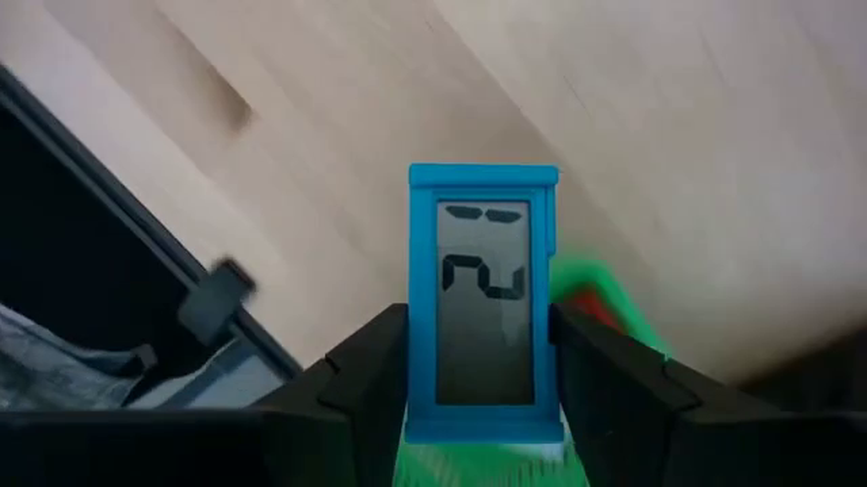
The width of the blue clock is 1.2 in.
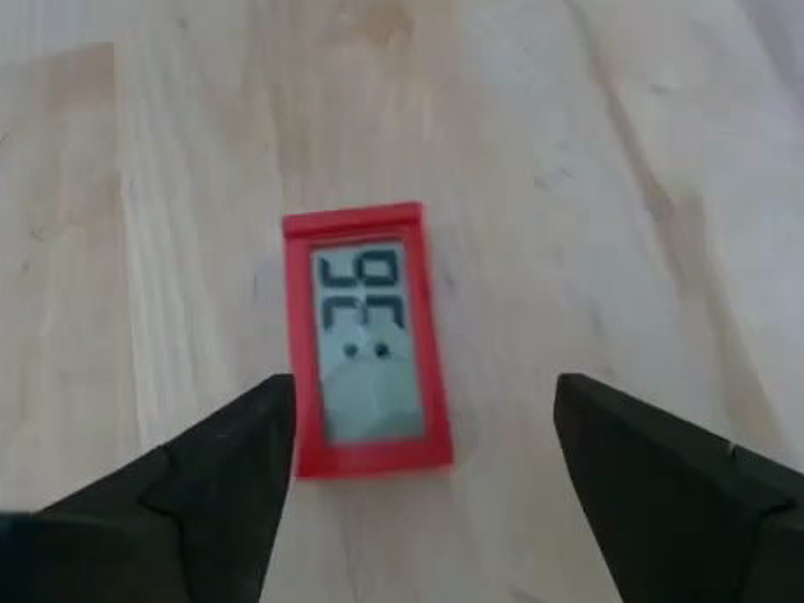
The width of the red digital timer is 1.3 in.
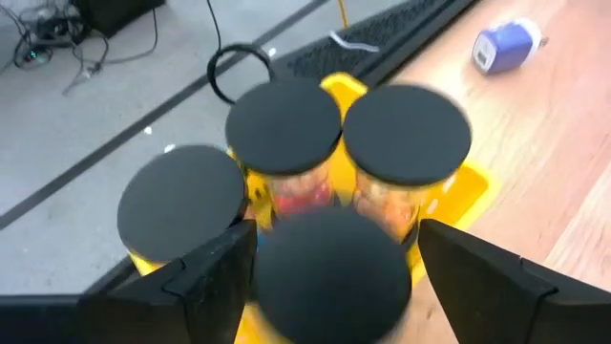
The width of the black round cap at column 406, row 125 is 1.7 in.
